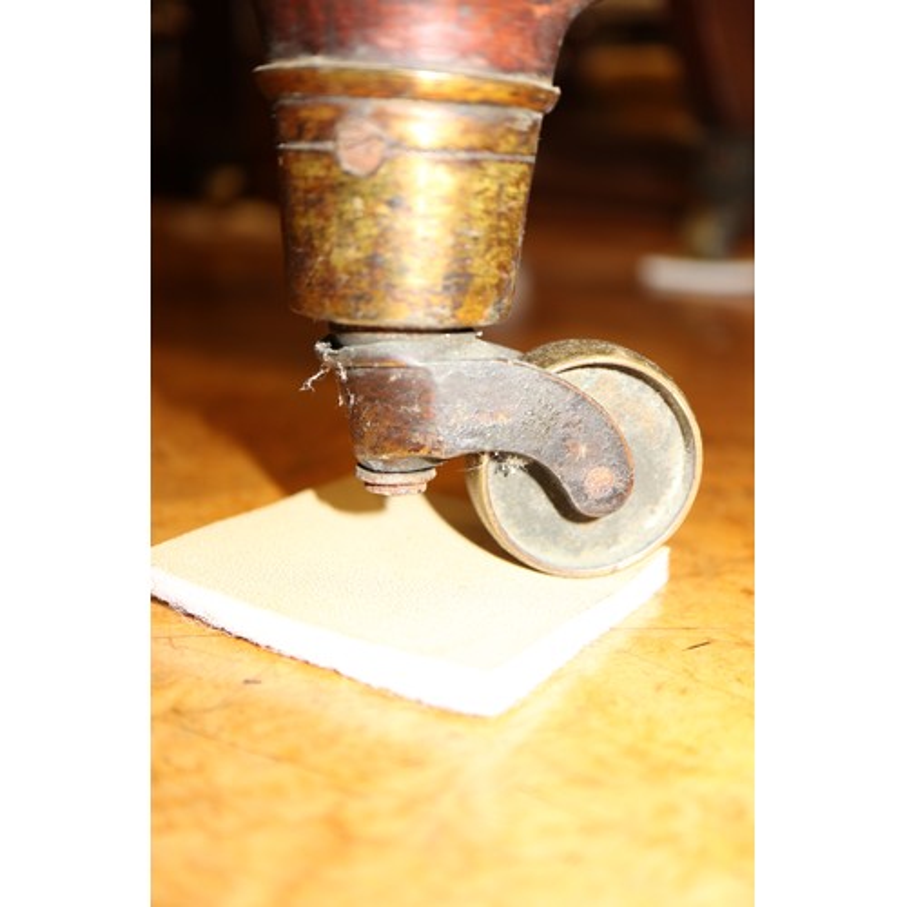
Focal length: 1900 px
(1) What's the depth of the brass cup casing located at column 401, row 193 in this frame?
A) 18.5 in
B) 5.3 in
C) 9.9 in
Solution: C)
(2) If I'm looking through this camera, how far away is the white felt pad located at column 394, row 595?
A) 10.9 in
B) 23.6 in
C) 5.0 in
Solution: A)
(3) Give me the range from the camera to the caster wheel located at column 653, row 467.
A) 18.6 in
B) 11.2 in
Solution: B)
